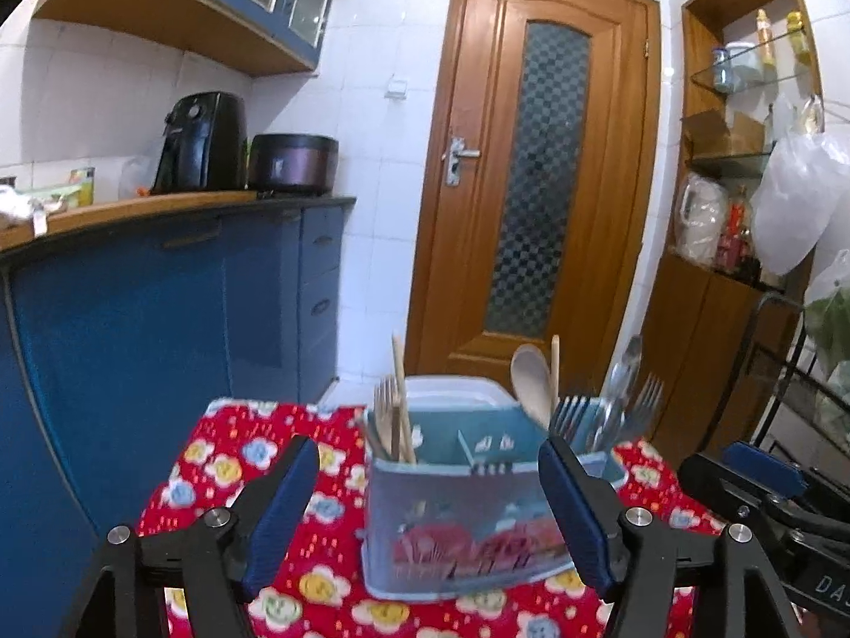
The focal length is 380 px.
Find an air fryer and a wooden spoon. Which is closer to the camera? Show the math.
Air fryer: pixel (204, 142), depth ≈ 70.0 cm
Wooden spoon: pixel (532, 385), depth ≈ 25.0 cm
Comparison: 25.0 < 70.0
Closer: wooden spoon
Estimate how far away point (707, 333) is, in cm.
85.7
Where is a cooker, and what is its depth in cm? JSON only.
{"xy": [294, 164], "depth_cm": 103.6}
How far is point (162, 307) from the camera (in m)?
0.509
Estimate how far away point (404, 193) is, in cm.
134.1
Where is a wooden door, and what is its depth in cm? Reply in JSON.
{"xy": [537, 170], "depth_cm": 124.6}
